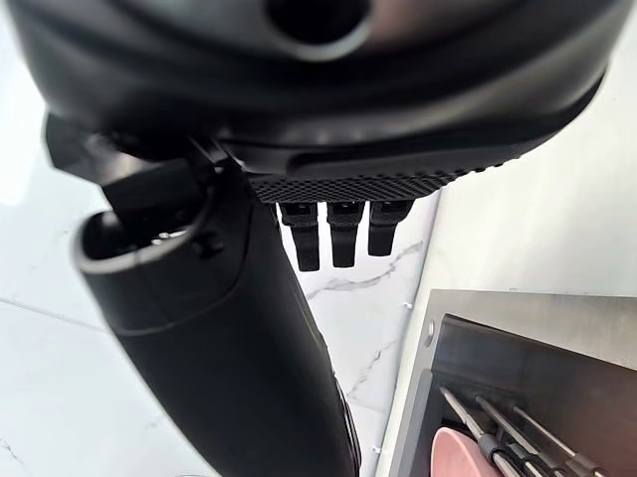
Find which of the surface at (463, 329) and the surface at (298, 404) lies farther from the camera. the surface at (463, 329)
Report the depth value at the surface at (543, 362). Measure in metres. 0.154 metres
The surface at (411, 234) is less than 1 metre from camera, true? yes
I want to know how far the surface at (9, 454) is from the camera. Measure in metres. 0.442 metres
What's the distance to the surface at (399, 261) from the camera position, in metres? 0.491 metres
What is the distance between the camera and the surface at (269, 314), in metres? 0.069 metres
The surface at (463, 329) is how far from the surface at (543, 362), in metres? 0.071 metres
